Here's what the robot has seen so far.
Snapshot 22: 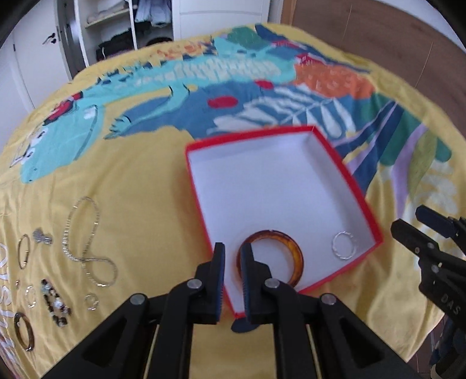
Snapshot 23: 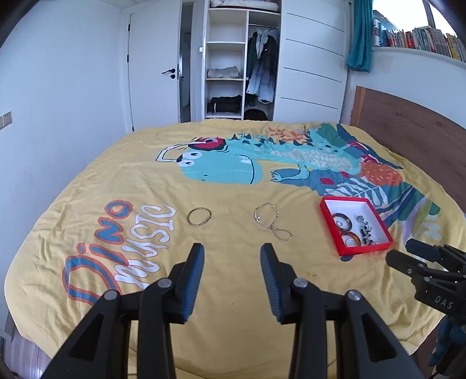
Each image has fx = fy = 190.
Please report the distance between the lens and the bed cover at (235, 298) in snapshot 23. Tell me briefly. I'd say 12.2 inches.
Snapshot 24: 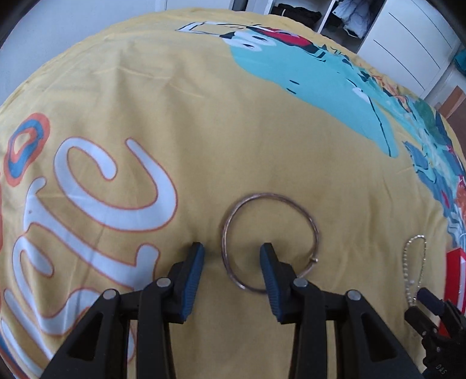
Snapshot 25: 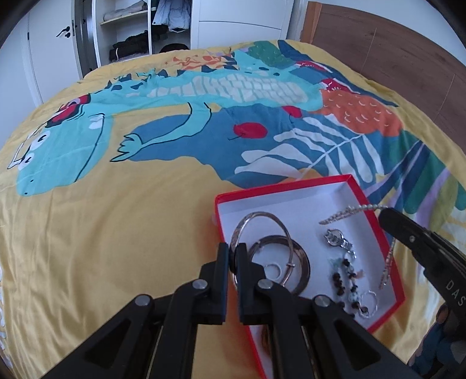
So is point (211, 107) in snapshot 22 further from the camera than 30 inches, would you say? No.
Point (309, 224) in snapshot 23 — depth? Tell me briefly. I'd estimate 19.1 inches.
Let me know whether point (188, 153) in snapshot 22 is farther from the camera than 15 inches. No.
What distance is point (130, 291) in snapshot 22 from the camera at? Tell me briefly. Depth: 6.3 inches.
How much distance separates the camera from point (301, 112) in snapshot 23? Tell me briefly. It's roughly 62.3 inches from the lens.
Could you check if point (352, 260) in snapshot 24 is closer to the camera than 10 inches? Yes.
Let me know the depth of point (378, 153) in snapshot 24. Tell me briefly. Maybe 7.0 inches.
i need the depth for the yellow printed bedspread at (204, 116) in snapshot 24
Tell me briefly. The yellow printed bedspread at (204, 116) in snapshot 24 sits about 5.6 inches away.
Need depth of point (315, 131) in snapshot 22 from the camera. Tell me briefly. I'd estimate 10.3 inches.
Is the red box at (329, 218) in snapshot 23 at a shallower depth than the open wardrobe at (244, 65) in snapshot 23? Yes.
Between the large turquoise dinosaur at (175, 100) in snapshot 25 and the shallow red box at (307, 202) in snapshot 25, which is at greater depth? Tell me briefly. Farther: the large turquoise dinosaur
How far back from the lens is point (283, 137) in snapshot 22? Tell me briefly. Estimated at 10.5 inches.
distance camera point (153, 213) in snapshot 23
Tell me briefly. The depth is 19.3 inches.
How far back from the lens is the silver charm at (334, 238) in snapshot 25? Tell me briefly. The camera is 8.2 inches from the silver charm at (334, 238) in snapshot 25.
